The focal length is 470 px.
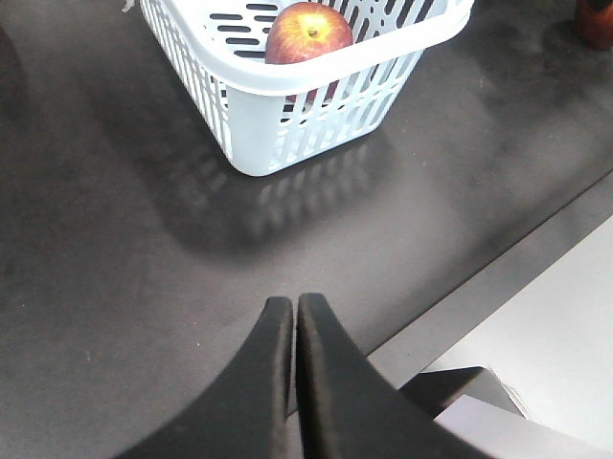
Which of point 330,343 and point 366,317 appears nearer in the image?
point 330,343

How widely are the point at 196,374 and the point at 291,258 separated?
107 millimetres

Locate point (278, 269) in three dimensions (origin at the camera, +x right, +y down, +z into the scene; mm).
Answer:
(-17, 46, 360)

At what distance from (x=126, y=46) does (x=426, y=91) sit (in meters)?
0.29

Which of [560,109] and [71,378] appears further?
[560,109]

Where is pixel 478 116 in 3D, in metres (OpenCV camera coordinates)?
(0.171, -0.090, 0.461)

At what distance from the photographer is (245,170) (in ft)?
1.24

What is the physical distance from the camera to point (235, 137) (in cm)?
33.7

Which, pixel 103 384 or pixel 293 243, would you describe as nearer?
pixel 103 384

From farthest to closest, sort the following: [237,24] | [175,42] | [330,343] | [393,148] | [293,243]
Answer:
[237,24]
[393,148]
[293,243]
[175,42]
[330,343]

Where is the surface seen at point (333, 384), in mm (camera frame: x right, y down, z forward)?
(5, 28, 77)

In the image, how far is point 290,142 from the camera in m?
0.36

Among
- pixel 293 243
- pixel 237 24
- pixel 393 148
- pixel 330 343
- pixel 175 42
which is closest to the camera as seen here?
pixel 330 343

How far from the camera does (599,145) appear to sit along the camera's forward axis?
0.46 meters

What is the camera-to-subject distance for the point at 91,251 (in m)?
0.35

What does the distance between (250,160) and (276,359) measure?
0.28 m

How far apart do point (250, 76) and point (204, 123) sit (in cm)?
17.0

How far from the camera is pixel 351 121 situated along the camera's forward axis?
382 mm

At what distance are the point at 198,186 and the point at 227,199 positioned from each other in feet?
0.09

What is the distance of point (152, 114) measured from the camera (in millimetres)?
416

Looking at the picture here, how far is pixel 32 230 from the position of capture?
0.35 m

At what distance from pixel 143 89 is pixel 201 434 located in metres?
0.41

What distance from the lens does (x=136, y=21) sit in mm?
467
